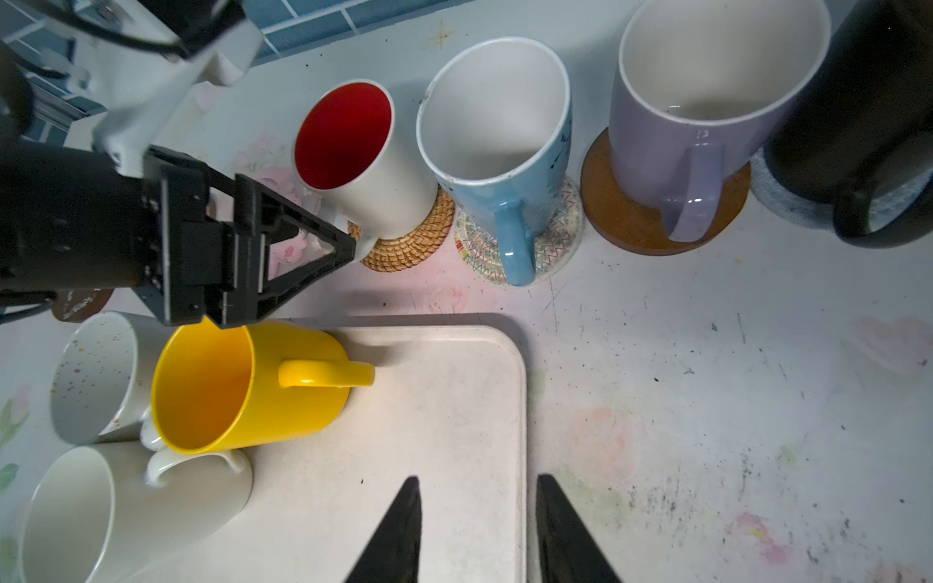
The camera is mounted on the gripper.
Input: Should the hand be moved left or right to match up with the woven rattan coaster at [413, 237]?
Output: left
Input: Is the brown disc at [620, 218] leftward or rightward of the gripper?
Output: right
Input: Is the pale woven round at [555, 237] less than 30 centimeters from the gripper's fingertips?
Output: yes
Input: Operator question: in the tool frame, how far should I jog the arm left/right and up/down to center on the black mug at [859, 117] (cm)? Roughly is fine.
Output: right 19 centimeters, up 9 centimeters
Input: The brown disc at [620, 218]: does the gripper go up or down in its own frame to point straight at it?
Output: up
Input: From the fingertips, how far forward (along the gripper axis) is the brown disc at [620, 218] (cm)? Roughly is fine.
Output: 18 centimeters
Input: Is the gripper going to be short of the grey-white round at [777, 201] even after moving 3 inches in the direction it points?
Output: yes
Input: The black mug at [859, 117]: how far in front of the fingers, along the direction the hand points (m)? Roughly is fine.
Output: 0.12 meters
